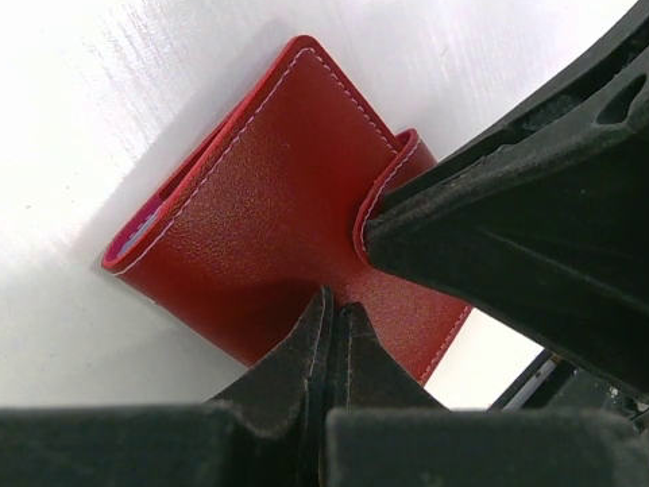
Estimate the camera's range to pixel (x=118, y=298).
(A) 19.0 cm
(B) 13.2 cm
B

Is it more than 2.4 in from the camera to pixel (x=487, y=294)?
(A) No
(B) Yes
B

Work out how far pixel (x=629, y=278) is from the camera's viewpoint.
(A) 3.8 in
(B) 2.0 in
A

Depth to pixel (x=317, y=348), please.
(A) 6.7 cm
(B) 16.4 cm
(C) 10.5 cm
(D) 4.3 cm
C

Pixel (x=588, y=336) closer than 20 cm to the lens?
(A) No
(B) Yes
B

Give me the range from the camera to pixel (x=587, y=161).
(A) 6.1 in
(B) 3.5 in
B

